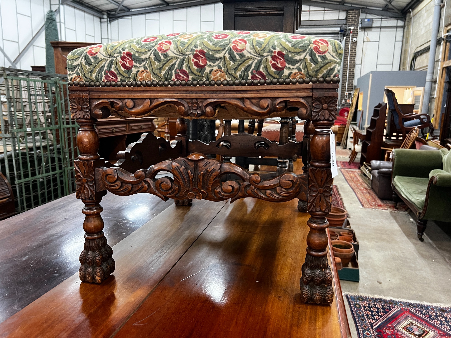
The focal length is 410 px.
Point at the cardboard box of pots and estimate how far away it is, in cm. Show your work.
Pixel: (352, 260)
Endpoints: (343, 222), (352, 281)
Span in pixels = sqrt((352 - 343)**2 + (281 - 222)**2) = 60 px
Real span ~ 43.2 cm
Depth = focal length * real span / span in pixels = 410 * 43.2 / 60 = 295.2 cm
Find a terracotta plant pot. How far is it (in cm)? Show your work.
Pixel: (343, 251)
Endpoints: (336, 240), (349, 261)
Span in pixels = sqrt((349 - 336)**2 + (261 - 240)**2) = 25 px
Real span ~ 17.9 cm
Depth = focal length * real span / span in pixels = 410 * 17.9 / 25 = 293.6 cm
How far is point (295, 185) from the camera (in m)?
1.429
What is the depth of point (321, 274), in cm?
144.7
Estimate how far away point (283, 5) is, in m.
3.622
